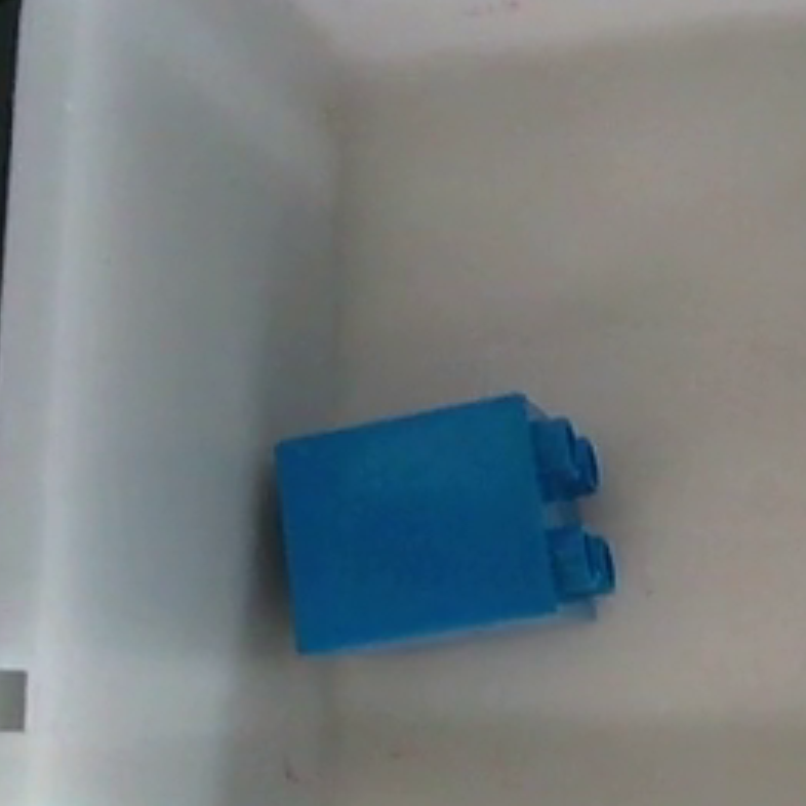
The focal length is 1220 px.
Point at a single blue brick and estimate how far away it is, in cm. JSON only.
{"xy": [441, 521], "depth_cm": 17.1}
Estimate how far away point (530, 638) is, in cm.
20.0
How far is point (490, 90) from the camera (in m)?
0.216
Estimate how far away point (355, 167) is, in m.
0.219
